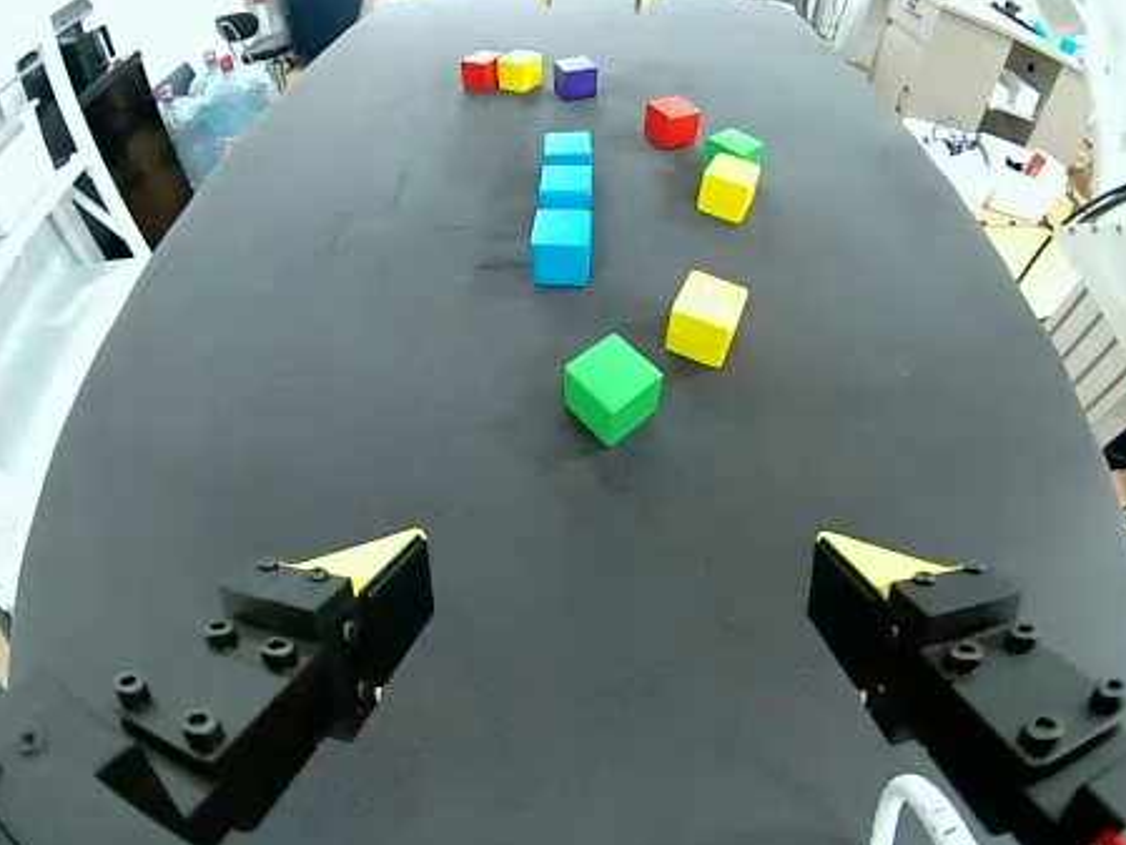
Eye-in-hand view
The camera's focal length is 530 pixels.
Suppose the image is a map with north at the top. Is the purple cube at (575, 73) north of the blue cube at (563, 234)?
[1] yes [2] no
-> [1] yes
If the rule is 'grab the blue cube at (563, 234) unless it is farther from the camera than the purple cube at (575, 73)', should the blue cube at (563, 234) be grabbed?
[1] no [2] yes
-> [2] yes
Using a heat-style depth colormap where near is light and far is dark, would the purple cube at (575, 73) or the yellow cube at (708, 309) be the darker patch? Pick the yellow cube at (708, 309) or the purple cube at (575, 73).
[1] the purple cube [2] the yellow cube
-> [1] the purple cube
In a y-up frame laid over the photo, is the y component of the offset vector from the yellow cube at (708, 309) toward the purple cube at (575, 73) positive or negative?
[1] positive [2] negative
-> [1] positive
